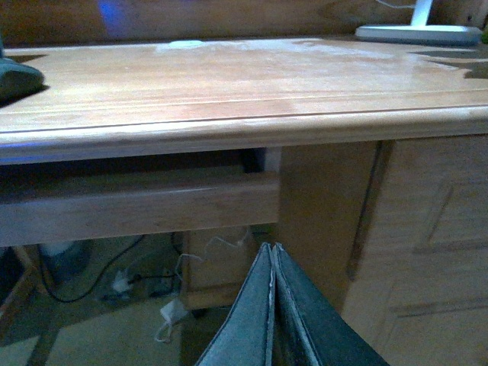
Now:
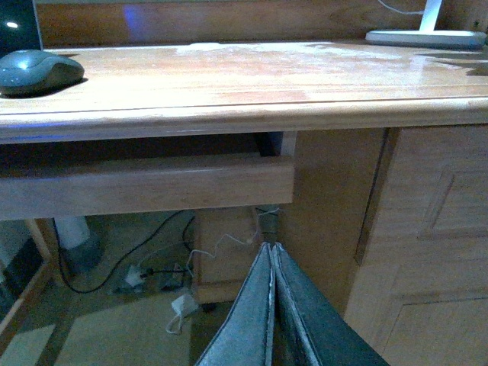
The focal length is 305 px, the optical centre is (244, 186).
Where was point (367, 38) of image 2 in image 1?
[357, 34]
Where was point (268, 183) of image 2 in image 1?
[251, 204]
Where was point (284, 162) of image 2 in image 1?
[267, 180]
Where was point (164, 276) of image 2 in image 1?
[152, 282]
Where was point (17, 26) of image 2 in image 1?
out of view
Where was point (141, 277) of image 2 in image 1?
[128, 283]
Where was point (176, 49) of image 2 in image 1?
[155, 48]
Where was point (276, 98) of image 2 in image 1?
[258, 110]
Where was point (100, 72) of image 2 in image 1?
[66, 78]
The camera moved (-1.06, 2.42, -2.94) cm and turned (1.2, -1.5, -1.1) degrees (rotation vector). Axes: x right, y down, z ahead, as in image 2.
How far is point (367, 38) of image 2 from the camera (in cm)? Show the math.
Same point in image 1: (357, 34)
Lens distortion: small
Corrected for the turn = (357, 34) rotated by (-1.2, 1.5, 1.1) degrees = (368, 43)
Parallax in y = 43 − 38 = 5 px, too small to triangulate
Estimated depth ≈ 63.1 cm
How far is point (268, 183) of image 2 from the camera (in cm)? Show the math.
Same point in image 1: (251, 204)
Lens distortion: small
Corrected for the turn = (251, 204) rotated by (-1.2, 1.5, 1.1) degrees = (259, 211)
Parallax in y = 211 − 183 = 28 px
Pixels from centre = 211 − 186 = 25 px
Depth = (focal length × move down − pixels from centre × move ahead) ÷ parallax = (305 × 2.42 − 25 × (-2.94)) ÷ 28 = (738.1 − (-73.5)) ÷ 28 = 811.6 ÷ 28 = 29.0 cm
